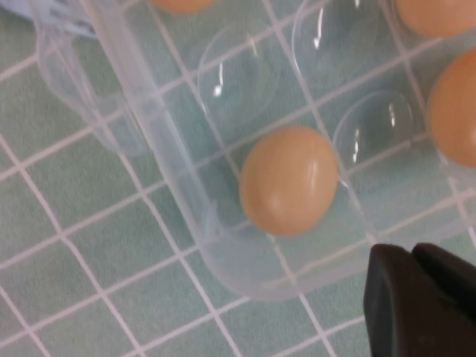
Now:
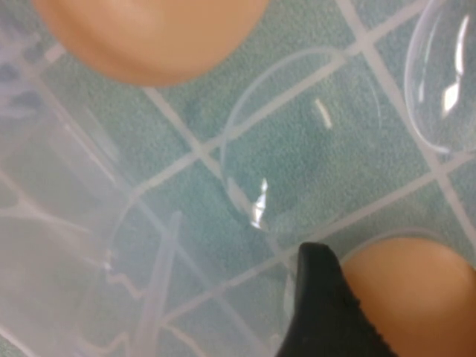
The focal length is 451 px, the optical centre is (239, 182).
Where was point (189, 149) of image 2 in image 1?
[181, 76]
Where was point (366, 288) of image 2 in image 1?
[266, 152]
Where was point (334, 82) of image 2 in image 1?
[261, 48]
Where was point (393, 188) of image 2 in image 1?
[289, 115]
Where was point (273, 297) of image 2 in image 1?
[216, 184]
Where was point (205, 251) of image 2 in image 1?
[179, 145]
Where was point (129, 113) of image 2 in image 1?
[152, 50]
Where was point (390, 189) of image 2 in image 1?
[287, 116]
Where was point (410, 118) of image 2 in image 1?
[299, 74]
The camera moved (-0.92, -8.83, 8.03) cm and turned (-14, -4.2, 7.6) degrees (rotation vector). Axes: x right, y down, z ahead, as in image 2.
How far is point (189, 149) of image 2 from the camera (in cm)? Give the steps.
Same point in image 1: (181, 76)
Lens distortion: small
Without the rotation = (181, 76) rotated by (14, 4.2, -7.6) degrees = (188, -41)
Shift in y = -41 - 149 = -190 px
Pixels from centre = -41 - 182 = -223 px
Depth = (focal length * move down - pixels from centre * move ahead) / shift = (451 * (-8.83) - (-223) * 8.03) / (-190) = (-3982.33 - (-1790.69)) / (-190) = -2191.64 / (-190) = 11.5 cm
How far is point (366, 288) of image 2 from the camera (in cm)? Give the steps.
Same point in image 1: (266, 152)
Lens distortion: small
Without the rotation = (266, 152) rotated by (14, 4.2, -7.6) degrees = (290, 31)
Shift in y = 31 - 288 = -257 px
Pixels from centre = 31 - 182 = -151 px
Depth = (focal length * move down - pixels from centre * move ahead) / shift = (451 * (-8.83) - (-151) * 8.03) / (-257) = (-3982.33 - (-1212.53)) / (-257) = -2769.8 / (-257) = 10.8 cm
